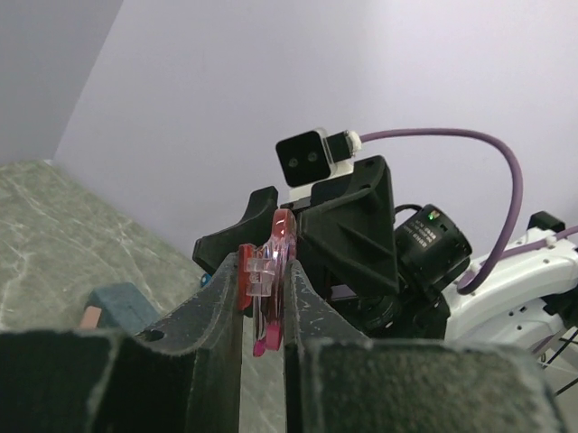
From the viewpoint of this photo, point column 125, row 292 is 52.9 centimetres away.
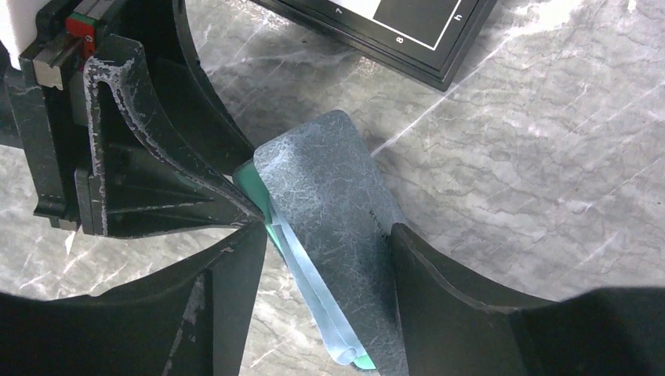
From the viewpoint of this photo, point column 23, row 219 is 30.1 centimetres away.
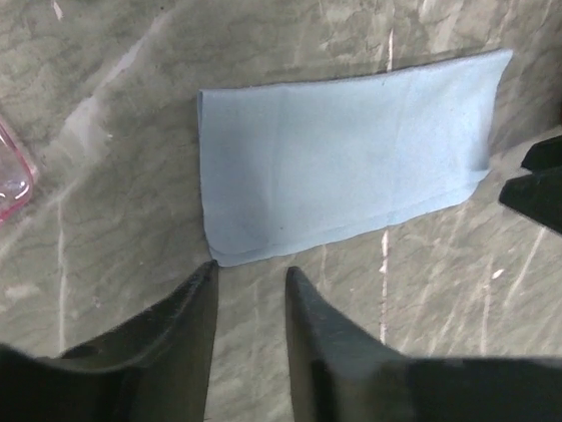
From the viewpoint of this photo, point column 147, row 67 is 12.8 centimetres away.
